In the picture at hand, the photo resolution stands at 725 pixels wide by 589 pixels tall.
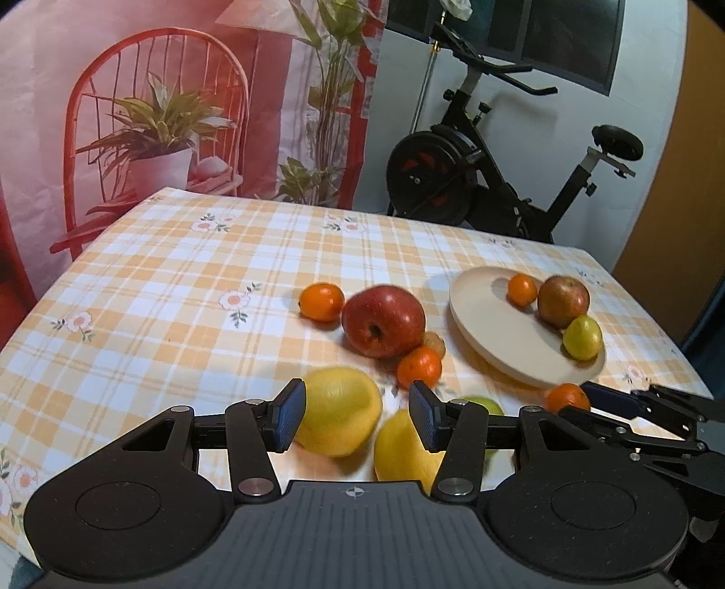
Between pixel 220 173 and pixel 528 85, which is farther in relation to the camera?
pixel 528 85

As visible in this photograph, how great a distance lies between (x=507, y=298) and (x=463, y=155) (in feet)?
3.465

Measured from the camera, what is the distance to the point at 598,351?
0.302 meters

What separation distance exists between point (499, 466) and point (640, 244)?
84.7cm

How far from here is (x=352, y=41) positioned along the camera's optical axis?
73.3 cm

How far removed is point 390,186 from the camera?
156.4 centimetres

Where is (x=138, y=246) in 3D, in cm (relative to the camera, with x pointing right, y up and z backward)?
(-27.6, 7.8, -36.4)

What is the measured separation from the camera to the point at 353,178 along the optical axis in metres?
1.082

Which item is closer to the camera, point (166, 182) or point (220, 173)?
point (166, 182)

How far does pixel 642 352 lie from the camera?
347mm

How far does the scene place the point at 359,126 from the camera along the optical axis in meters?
0.965

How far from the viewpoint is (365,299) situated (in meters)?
0.262

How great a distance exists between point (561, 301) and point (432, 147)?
3.922 ft

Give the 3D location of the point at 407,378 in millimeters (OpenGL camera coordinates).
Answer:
(39, -54, -248)

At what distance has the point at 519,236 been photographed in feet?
3.928

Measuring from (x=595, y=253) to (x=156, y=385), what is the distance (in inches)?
62.47

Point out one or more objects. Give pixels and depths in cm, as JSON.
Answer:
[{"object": "bench", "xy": [181, 281], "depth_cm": 32.3}, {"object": "big red apple", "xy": [383, 319], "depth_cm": 25.4}, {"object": "small orange mandarin", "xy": [320, 301], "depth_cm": 29.5}]
